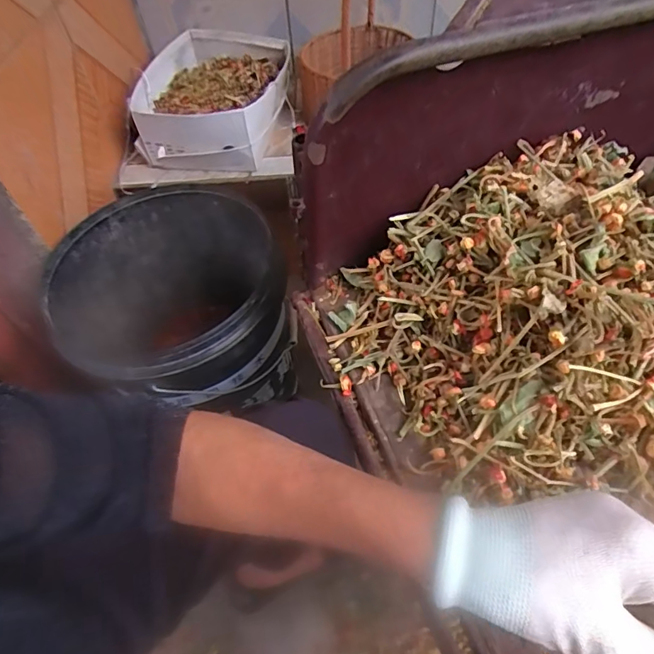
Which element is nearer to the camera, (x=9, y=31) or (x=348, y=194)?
(x=348, y=194)

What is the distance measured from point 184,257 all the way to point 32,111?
26.9cm

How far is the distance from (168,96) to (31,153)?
0.867ft

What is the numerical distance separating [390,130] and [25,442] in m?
0.33

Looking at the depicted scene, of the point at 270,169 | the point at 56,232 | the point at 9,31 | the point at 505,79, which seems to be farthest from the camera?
the point at 270,169

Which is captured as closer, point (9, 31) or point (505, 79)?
point (505, 79)

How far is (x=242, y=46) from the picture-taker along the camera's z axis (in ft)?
2.79

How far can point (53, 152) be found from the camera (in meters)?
0.64

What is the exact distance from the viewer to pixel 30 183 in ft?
1.98

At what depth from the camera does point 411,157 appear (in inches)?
15.59

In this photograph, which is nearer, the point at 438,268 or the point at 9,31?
the point at 438,268

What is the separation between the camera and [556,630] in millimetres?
202

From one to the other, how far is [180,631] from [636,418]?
0.63 metres

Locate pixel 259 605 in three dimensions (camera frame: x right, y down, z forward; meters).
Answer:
(-0.095, 0.390, 0.657)

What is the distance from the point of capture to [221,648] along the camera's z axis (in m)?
0.64

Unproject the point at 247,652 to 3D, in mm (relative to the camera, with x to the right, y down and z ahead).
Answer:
(-108, 441, 637)

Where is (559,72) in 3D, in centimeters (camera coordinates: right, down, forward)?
(19.2, -21.0, 37.7)

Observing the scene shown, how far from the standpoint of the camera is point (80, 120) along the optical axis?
0.68 metres

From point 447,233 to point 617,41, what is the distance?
203 mm

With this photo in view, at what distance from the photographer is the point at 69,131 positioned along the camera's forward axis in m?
0.66

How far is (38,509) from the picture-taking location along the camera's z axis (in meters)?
0.25

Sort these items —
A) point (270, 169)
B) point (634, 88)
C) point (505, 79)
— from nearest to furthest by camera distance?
point (505, 79) → point (634, 88) → point (270, 169)

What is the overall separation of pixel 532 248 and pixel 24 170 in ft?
2.00
